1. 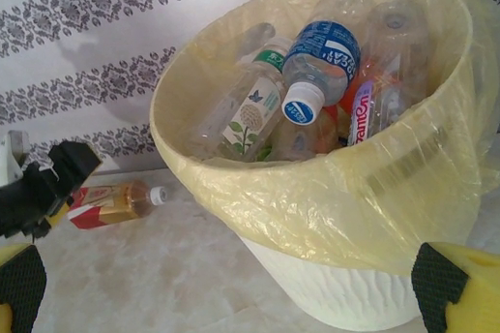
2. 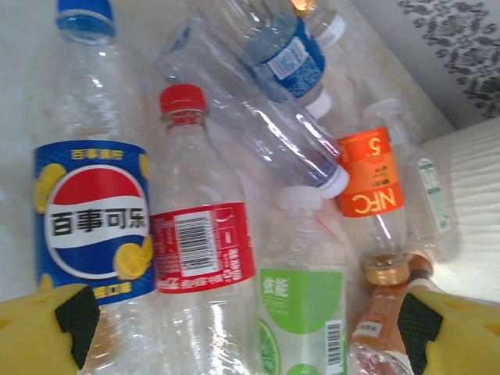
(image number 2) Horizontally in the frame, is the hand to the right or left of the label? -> right
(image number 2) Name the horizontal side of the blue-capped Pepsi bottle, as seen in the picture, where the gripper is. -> right
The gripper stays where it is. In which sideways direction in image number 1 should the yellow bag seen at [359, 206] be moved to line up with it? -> left
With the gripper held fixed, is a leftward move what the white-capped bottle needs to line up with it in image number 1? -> Yes.
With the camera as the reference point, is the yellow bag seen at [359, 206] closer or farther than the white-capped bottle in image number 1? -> closer
